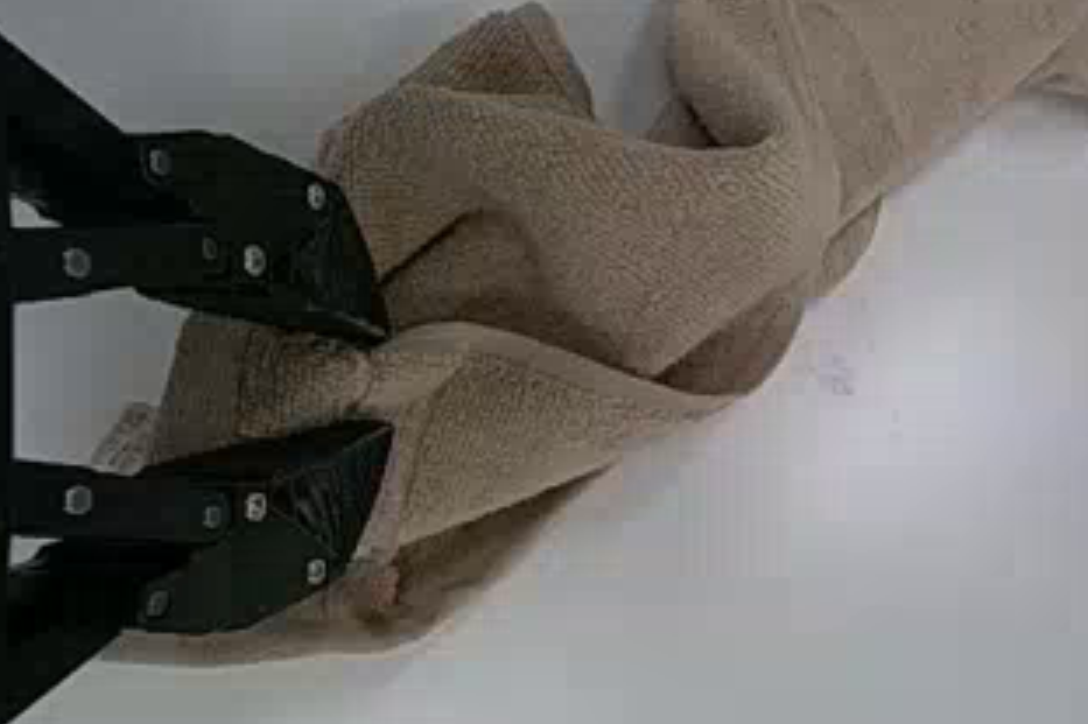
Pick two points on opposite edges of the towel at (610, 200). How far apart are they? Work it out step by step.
Physical span: about 14.0 cm
Endpoints: (501, 16), (730, 401)
Span in pixels = sqrt((730 - 501)^2 + (401 - 16)^2) = 448 px
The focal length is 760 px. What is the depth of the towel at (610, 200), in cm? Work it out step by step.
Depth = focal length * physical span / span in pixels = 760 * 14.0 / 448 = 23.8 cm
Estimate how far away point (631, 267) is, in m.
0.219
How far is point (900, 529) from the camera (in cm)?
35.3
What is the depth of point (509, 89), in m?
0.233
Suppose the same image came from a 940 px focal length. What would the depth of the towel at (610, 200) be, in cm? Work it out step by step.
Depth = focal length * physical span / span in pixels = 940 * 14.0 / 448 = 29.4 cm
